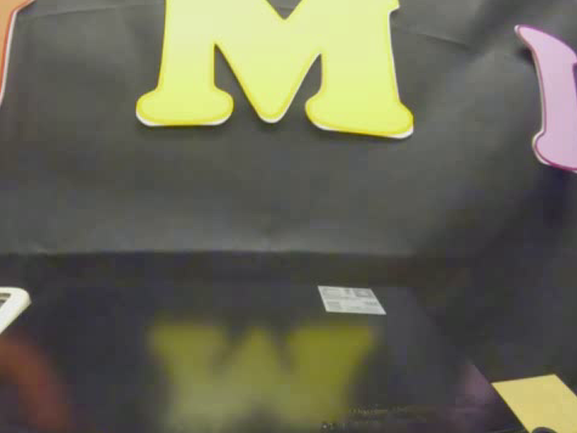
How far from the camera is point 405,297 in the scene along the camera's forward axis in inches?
12.86

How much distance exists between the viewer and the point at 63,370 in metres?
0.173

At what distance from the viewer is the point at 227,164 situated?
0.464 m

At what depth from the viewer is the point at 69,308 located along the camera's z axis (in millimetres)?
250

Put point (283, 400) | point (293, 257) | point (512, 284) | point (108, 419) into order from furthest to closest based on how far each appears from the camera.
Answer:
point (512, 284), point (293, 257), point (283, 400), point (108, 419)

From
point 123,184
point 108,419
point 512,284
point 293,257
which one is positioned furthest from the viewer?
point 512,284

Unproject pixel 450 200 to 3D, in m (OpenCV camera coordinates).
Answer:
(0.228, -0.037, 0.522)

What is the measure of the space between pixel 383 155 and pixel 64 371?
0.451 meters

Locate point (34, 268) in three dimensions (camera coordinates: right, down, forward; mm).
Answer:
(-322, 61, 421)

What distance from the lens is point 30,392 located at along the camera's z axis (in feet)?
0.486

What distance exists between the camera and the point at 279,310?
277 mm

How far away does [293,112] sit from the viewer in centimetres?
47.3

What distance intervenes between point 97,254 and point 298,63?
1.226ft

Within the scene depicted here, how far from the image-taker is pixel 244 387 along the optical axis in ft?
0.591

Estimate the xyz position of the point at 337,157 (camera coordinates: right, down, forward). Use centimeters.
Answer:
(6.2, -8.7, 48.8)

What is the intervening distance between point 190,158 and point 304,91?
0.172 m

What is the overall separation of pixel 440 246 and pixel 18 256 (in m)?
0.570

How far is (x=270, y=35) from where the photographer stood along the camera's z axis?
456 millimetres

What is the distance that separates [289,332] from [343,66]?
401 mm

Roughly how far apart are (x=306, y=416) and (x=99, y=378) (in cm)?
11.2

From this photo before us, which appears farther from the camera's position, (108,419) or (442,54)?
(442,54)

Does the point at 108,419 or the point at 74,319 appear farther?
the point at 74,319

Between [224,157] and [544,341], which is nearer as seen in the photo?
[224,157]
